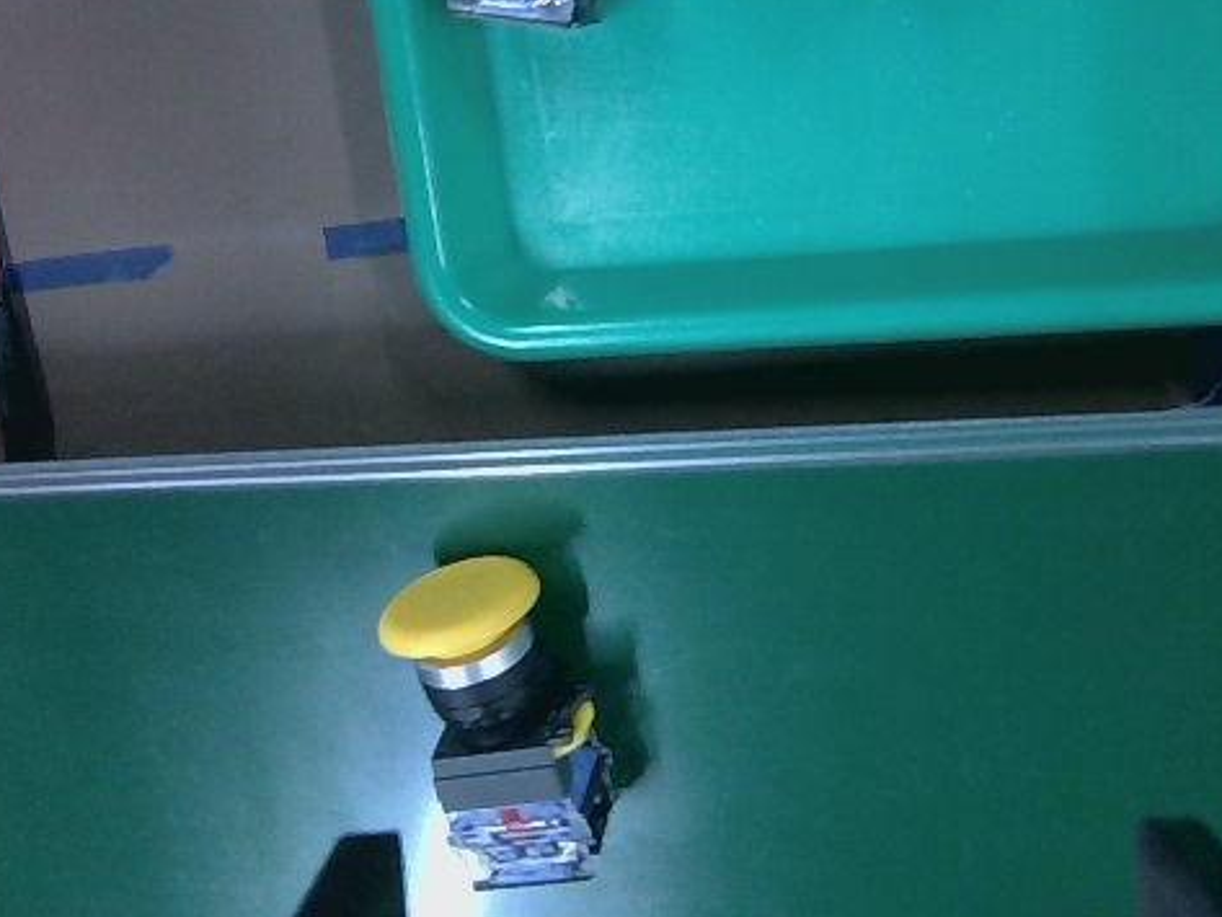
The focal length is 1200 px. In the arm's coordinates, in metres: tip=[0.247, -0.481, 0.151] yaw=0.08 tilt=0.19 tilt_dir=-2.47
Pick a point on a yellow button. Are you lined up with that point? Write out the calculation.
Yellow button: pixel (448, 616)
Where the gripper would land: (804, 590)
Offset right in the picture ≈ -0.076 m
Offset up in the picture ≈ -0.004 m
Picture right, in the arm's axes = (cos(yaw), sin(yaw)) = (cos(0.08), sin(0.08)) = (0.997, 0.080)
Picture up, in the arm's axes = (-sin(yaw), cos(yaw)) = (-0.080, 0.997)
Move = offset right * picture right + offset up * picture up = -0.076 * (0.997, 0.080) + (-0.004) * (-0.080, 0.997) = (-0.075, -0.010) m
Target = tip + move = (0.247, -0.481) + (-0.075, -0.010) = (0.172, -0.491) m
Length of the move = sqrt((-0.075)^2 + (-0.010)^2) = 0.076 m
Lined up (within 0.02 m)? 0.076 >= 0.02, so no
